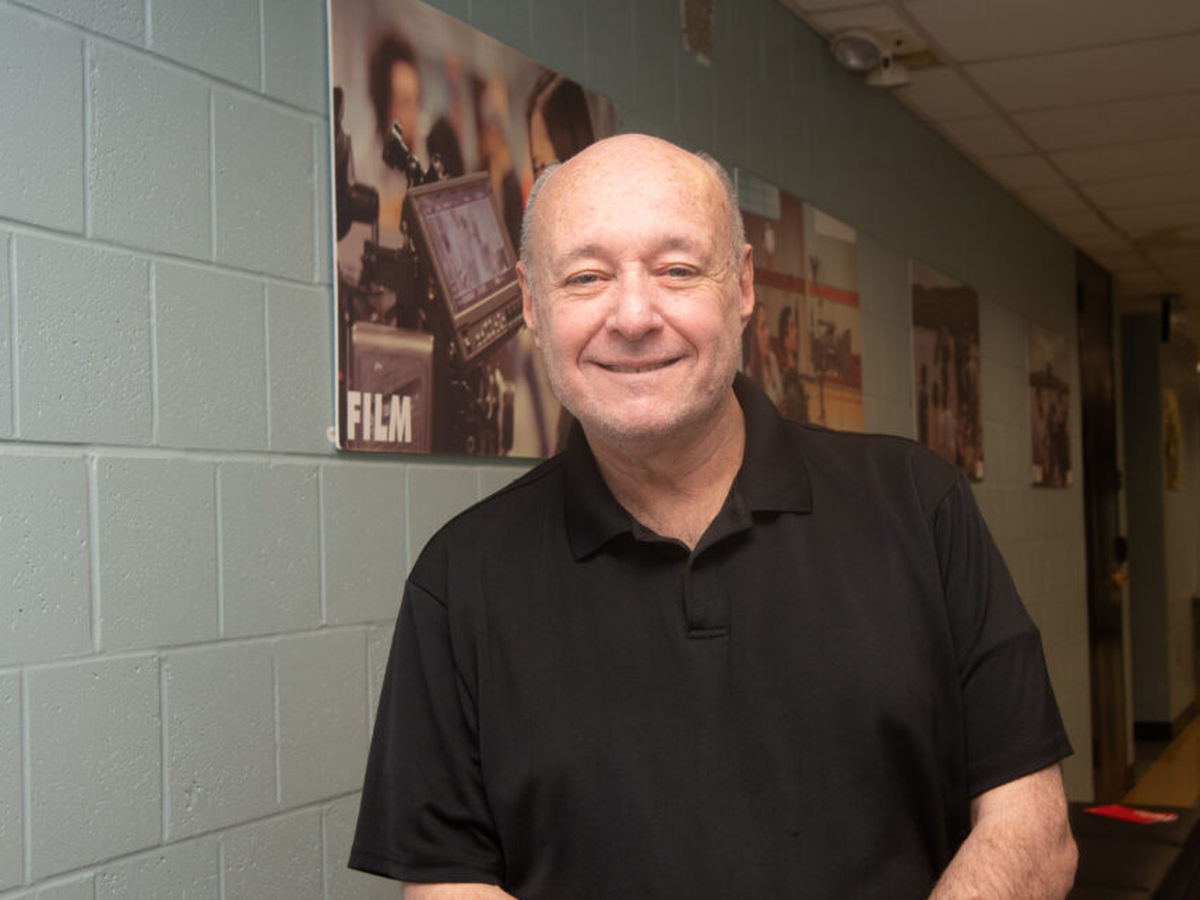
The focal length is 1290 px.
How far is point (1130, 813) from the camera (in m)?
3.75
